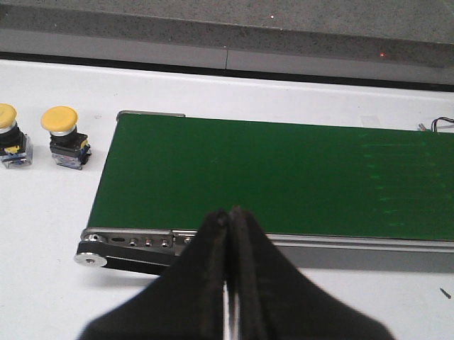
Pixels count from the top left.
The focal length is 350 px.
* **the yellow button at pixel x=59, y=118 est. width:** 37 millimetres
